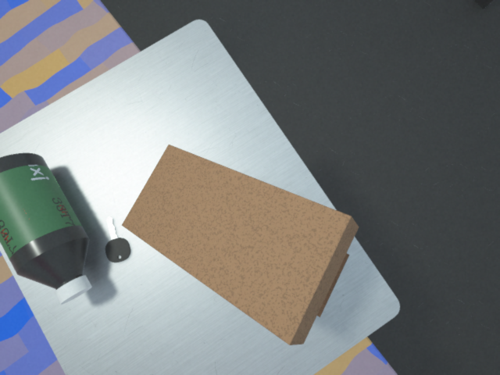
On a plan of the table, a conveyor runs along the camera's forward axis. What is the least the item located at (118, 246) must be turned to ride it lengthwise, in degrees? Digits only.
18
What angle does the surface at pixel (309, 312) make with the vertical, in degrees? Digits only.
31
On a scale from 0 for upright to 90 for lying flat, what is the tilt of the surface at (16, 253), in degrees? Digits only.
68
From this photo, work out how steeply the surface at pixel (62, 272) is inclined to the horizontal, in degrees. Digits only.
42
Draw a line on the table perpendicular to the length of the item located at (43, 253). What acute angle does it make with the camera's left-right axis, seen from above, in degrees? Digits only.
33
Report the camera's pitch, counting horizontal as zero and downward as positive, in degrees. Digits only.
81
